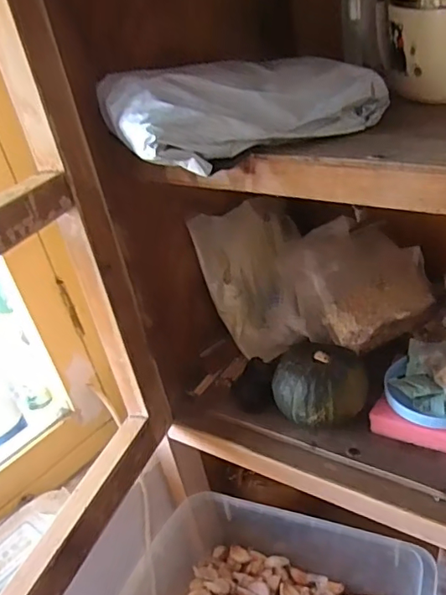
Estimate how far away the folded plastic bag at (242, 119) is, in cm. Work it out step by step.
Edge pixels: (107, 127), (389, 98)
Actual span ~ 24.0 cm
Span in pixels = sqrt((389 - 107)**2 + (127 - 98)**2) = 283 px
Focal length ~ 530 px
Depth = focal length * actual span / span in pixels = 530 * 24.0 / 283 = 44.9 cm
